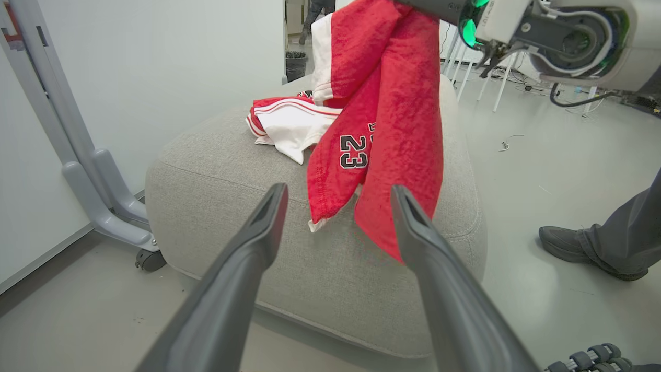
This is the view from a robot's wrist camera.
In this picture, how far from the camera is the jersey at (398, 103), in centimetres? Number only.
23.7
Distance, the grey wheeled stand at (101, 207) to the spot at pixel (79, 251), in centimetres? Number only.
13.7
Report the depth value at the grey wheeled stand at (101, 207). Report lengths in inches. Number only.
23.5
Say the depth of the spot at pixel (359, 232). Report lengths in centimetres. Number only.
31.8
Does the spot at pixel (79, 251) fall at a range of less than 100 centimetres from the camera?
Yes
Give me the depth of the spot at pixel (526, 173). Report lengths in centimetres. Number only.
112.3
